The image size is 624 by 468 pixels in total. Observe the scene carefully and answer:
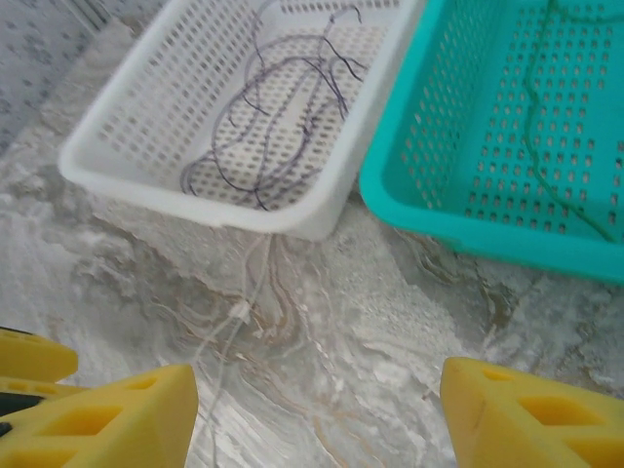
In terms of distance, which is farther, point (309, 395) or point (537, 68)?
point (537, 68)

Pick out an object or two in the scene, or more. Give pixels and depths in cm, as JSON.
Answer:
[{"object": "white basket", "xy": [117, 146], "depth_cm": 35.8}]

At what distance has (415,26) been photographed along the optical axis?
26.8 cm

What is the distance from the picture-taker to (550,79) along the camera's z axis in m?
0.319

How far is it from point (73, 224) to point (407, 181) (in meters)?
0.404

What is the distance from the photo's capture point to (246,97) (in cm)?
43.5

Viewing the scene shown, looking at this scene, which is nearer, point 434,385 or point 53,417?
point 53,417

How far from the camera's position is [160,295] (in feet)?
1.172

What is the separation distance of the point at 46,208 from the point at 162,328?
277 millimetres

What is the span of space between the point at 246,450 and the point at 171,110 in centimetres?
32.6

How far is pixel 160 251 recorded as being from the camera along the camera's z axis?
383 millimetres

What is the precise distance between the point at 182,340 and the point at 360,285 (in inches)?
6.34

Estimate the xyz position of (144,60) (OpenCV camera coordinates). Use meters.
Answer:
(-0.164, -0.169, 0.367)

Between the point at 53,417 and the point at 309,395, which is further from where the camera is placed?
the point at 309,395

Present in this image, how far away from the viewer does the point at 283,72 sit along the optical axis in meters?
0.435

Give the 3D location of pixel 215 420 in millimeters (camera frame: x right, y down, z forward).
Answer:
(-74, 141, 286)

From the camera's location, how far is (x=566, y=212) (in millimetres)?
271

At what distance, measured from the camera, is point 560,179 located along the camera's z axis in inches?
10.96
